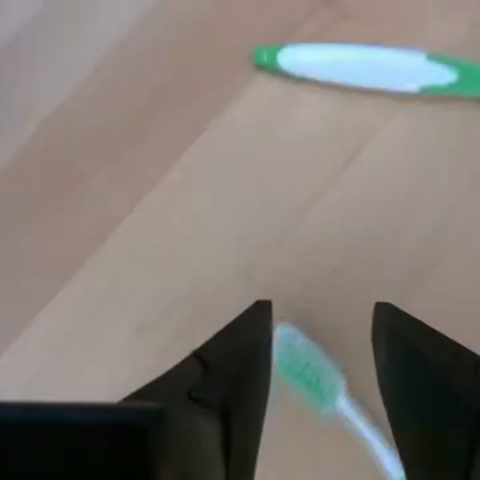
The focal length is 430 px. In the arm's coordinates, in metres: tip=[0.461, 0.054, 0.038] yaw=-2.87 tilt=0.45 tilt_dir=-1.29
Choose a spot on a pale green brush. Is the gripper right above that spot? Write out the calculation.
Pale green brush: at (320, 387)
Spot straight below the gripper: (311, 311)
Gap right in the image ~ 0.004 m
Gap up in the image ~ -0.027 m
Image right, in the arm's axes = (cos(yaw), sin(yaw)) = (cos(-2.87), sin(-2.87)) = (-0.963, -0.268)
Image up, in the arm's axes = (-sin(yaw), cos(yaw)) = (0.268, -0.963)
Move = gap right * image right + gap up * image up = 0.004 * (-0.963, -0.268) + (-0.027) * (0.268, -0.963) = (-0.011, 0.025) m
Target = tip + move = (0.461, 0.054) + (-0.011, 0.025) = (0.450, 0.079) m
Length of the move = sqrt((-0.011)**2 + 0.025**2) = 0.027 m
Lined up (within 0.02 m)? 0.027 >= 0.02, so no
